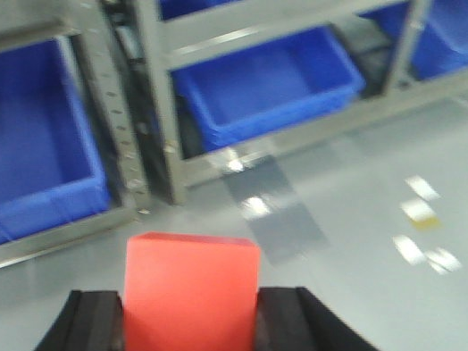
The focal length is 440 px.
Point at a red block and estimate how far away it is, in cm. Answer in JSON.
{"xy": [190, 292], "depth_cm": 11.3}
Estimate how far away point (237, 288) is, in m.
0.113
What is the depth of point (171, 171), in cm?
113.8
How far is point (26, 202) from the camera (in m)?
1.048
